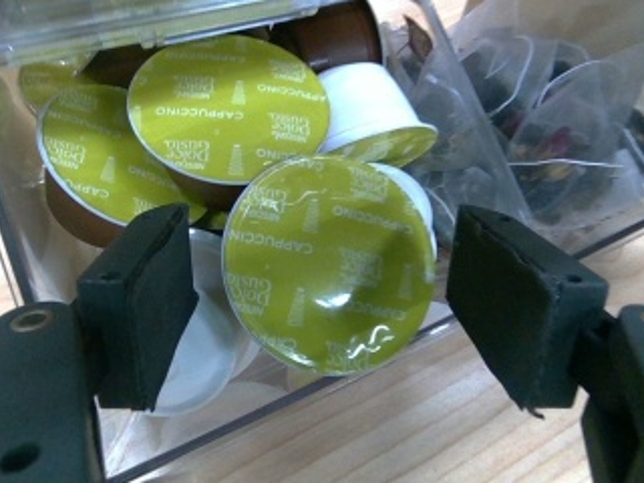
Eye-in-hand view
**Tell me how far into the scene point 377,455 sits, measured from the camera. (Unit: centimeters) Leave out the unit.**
16.4

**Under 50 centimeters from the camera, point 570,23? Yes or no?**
Yes

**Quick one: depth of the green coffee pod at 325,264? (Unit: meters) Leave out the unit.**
0.102

